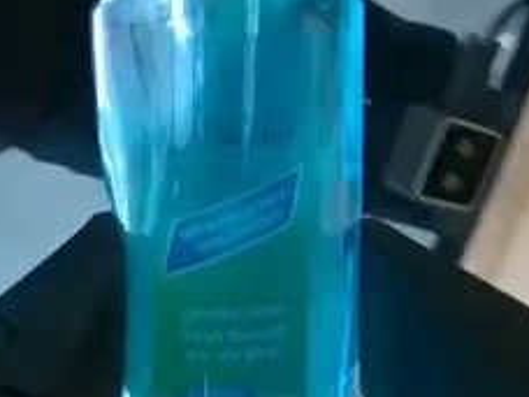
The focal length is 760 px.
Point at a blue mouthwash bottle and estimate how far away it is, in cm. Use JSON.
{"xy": [230, 15], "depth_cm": 8.5}
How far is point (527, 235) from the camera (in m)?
0.371
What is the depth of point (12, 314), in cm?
7.3
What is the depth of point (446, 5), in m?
1.472
